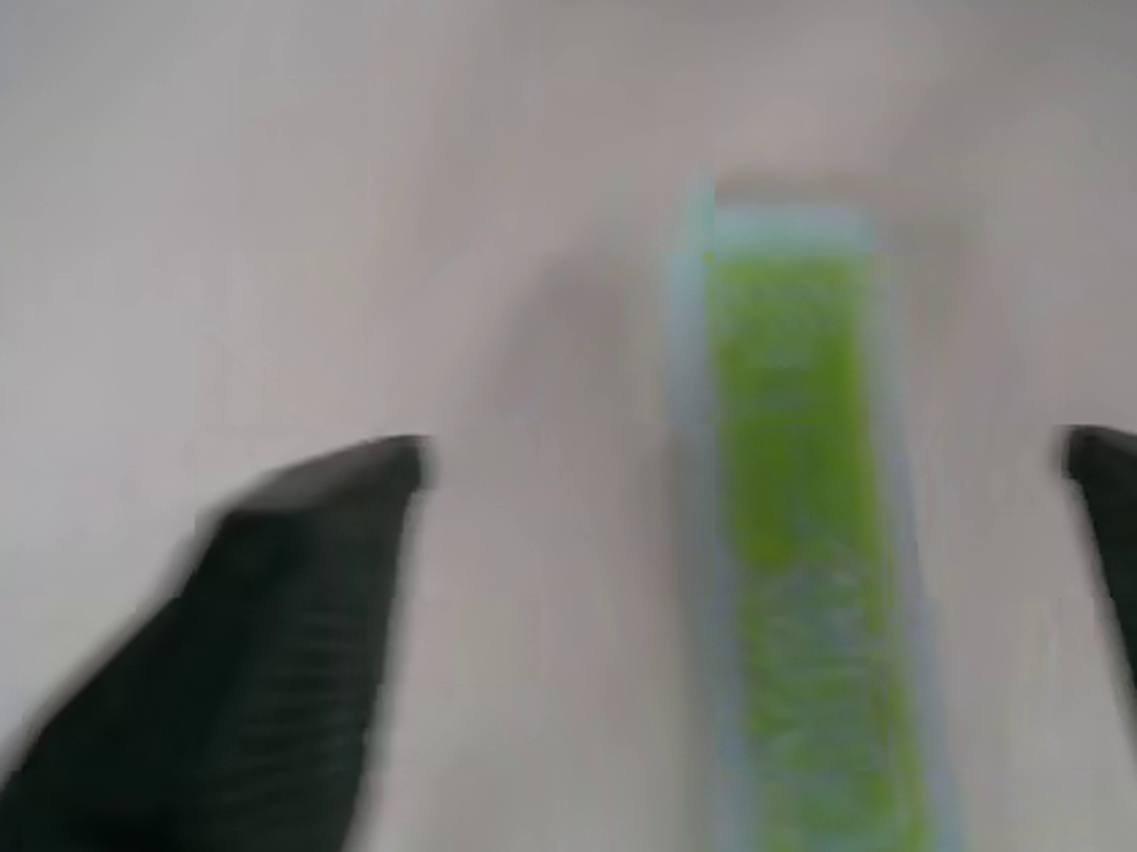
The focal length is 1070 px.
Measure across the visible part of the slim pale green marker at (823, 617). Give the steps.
Real size ≈ 2.6 cm
Opposite edges: (696, 626), (920, 611)
Apparent size = √((920 - 696)² + (626 - 611)²) = 225 px
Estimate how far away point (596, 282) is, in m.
0.141
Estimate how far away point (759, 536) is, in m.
0.126
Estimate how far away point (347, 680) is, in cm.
7.6
